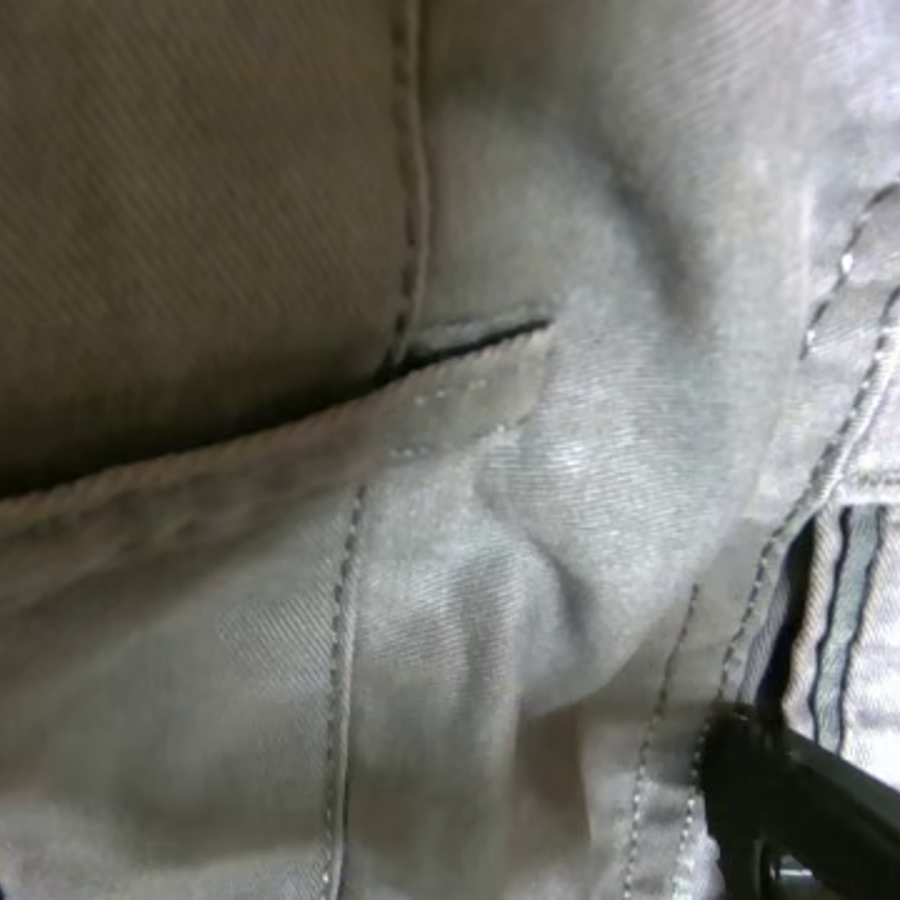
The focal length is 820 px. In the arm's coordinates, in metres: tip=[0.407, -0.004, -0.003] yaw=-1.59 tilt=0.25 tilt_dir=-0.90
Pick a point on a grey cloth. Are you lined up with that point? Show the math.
Grey cloth: pixel (248, 378)
Where the gripper would land: (368, 740)
Error right in the picture ≈ -0.013 m
Error up in the picture ≈ 0.047 m
Picture right, in the arm's axes = (cos(yaw), sin(yaw)) = (cos(-1.59), sin(-1.59)) = (-0.019, -1.000)
Picture up, in the arm's axes = (-sin(yaw), cos(yaw)) = (1.000, -0.019)
Move = error right * picture right + error up * picture up = -0.013 * (-0.019, -1.000) + 0.047 * (1.000, -0.019) = (0.047, 0.012) m
New position = tip + move = (0.407, -0.004) + (0.047, 0.012) = (0.454, 0.008) m
Distance to move = sqrt(0.047^2 + 0.012^2) = 0.049 m
Lined up (within 0.02 m)? 0.049 >= 0.02, so no
